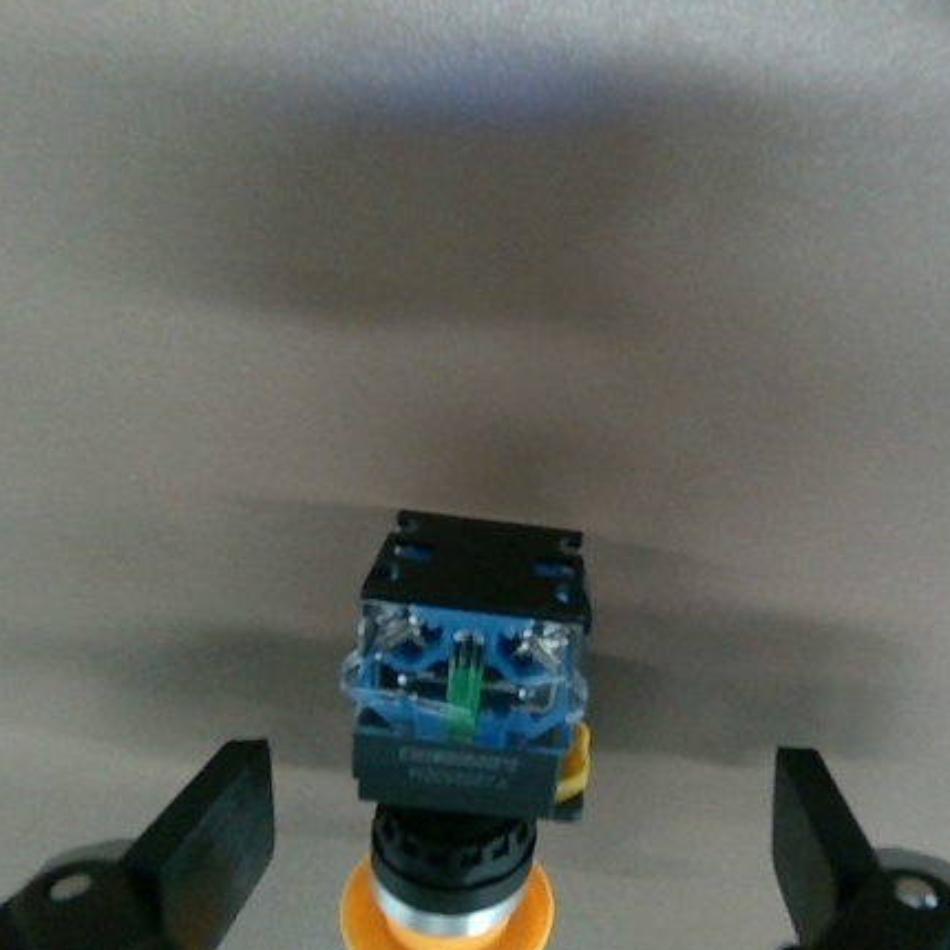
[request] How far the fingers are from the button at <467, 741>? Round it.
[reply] about 0.04 meters
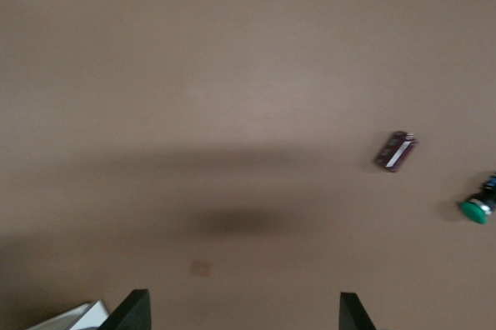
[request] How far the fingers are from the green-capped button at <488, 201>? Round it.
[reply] about 0.41 meters
